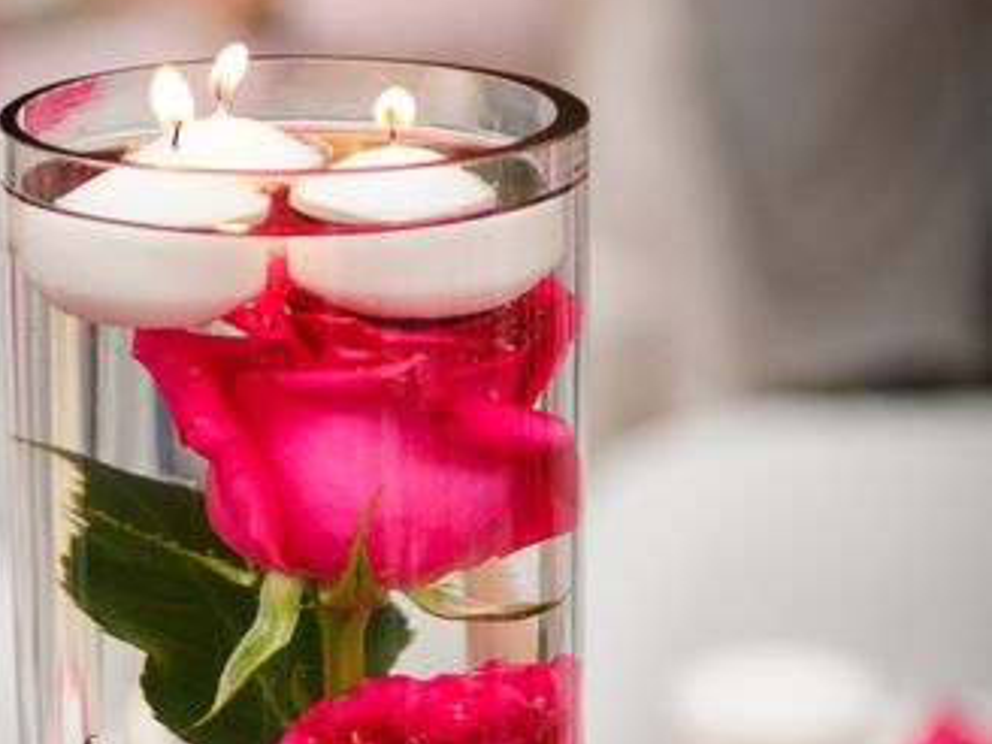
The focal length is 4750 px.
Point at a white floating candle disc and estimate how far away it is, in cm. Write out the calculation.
Pixel: (434, 261)
Edge pixels: (291, 276), (564, 246)
Span in the image = √((564 - 291)² + (276 - 246)²) = 275 px
True span ≈ 5.3 cm
Distance from the camera = focal length · true span / span in the image = 4750 · 5.3 / 275 = 91.5 cm
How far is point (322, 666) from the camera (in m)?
0.94
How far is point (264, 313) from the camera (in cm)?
92.6
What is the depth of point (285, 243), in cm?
92.2
